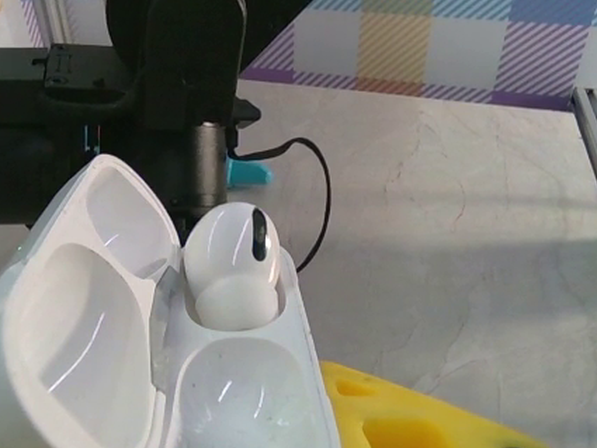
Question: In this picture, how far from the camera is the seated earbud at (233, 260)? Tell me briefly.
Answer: From where the picture was taken, the seated earbud at (233, 260) is about 0.082m away.

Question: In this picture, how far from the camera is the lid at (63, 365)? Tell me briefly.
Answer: From where the picture was taken, the lid at (63, 365) is about 0.058m away.

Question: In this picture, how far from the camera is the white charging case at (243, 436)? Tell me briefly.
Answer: From where the picture was taken, the white charging case at (243, 436) is about 0.066m away.

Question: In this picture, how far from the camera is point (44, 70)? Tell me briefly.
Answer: From where the picture was taken, point (44, 70) is about 0.198m away.

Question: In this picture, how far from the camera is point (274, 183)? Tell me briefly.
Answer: From where the picture was taken, point (274, 183) is about 0.515m away.

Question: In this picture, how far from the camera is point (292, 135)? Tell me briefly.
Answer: From where the picture was taken, point (292, 135) is about 0.591m away.

